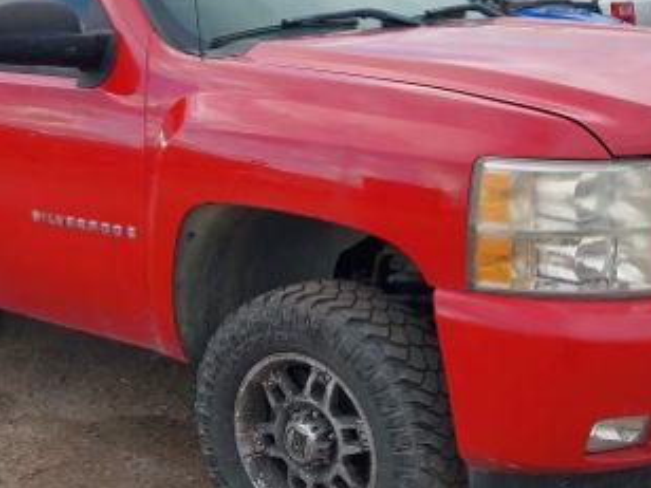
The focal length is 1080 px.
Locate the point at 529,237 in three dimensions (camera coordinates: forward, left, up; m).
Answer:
(2.35, -0.44, 0.01)

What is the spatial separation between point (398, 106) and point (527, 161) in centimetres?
34

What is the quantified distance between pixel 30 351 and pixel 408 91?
2.69 m

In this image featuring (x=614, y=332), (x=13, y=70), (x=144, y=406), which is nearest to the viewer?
(x=614, y=332)

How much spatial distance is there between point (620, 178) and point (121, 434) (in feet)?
7.07

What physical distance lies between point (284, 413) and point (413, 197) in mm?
772

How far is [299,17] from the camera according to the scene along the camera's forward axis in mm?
3317

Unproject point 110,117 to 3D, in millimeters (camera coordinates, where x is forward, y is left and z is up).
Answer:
(3089, 619, 366)

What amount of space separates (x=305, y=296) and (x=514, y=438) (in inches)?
25.8

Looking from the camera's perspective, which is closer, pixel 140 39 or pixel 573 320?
pixel 573 320

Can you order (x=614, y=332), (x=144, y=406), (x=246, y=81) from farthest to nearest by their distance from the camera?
(x=144, y=406) → (x=246, y=81) → (x=614, y=332)

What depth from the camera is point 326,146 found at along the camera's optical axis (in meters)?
2.59

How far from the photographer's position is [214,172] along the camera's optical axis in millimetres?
2811

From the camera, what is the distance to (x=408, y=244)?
2473 mm

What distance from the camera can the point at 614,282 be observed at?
2370 millimetres

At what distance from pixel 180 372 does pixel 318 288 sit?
1740 millimetres

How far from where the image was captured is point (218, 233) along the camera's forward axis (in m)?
3.02

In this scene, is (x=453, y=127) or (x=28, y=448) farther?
(x=28, y=448)

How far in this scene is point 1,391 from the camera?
4193 millimetres

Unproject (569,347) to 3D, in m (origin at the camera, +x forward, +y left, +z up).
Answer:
(2.31, -0.51, -0.22)

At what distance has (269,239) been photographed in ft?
10.4

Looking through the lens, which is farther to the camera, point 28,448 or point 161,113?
point 28,448

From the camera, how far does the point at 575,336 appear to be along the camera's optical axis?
2.31 meters
